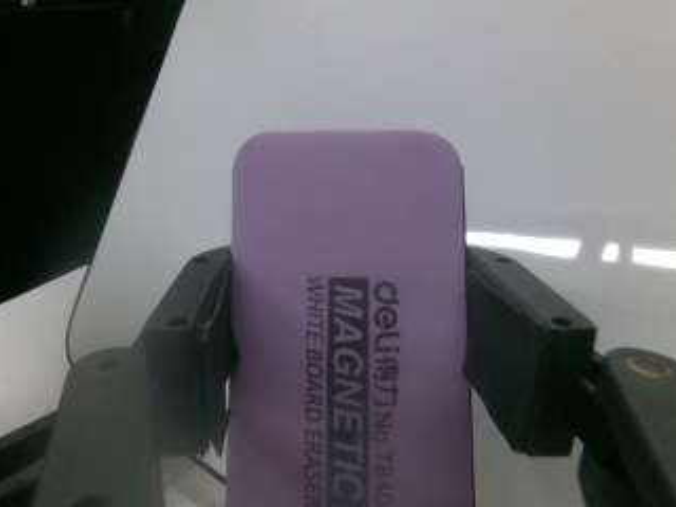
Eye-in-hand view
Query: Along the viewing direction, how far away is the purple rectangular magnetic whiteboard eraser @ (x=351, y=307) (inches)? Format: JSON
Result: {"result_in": 3.7}
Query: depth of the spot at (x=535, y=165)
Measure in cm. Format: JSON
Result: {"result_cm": 16.6}
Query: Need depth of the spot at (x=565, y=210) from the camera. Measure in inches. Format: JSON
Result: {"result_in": 6.2}
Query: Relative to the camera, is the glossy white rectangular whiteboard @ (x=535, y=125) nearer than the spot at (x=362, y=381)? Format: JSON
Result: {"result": false}
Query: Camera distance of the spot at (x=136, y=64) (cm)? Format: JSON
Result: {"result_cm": 127.8}
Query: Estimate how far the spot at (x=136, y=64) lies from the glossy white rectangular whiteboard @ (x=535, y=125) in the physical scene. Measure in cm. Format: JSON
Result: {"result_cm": 137.9}
